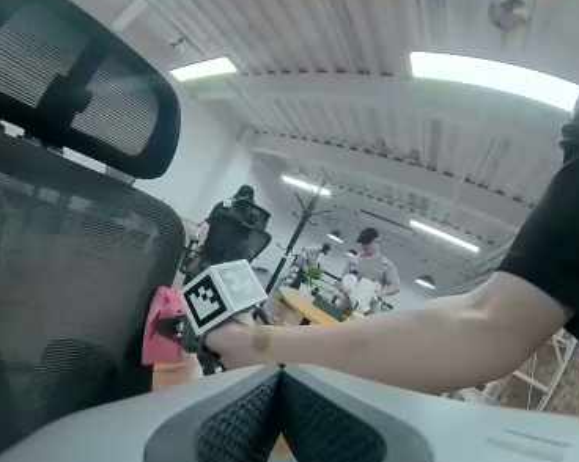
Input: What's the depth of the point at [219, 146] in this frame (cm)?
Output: 422.4
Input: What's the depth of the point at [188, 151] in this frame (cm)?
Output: 379.5
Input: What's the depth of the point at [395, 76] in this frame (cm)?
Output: 194.3
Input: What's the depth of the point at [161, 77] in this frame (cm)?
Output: 29.3
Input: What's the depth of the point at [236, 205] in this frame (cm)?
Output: 173.5
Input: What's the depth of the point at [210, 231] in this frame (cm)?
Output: 173.0
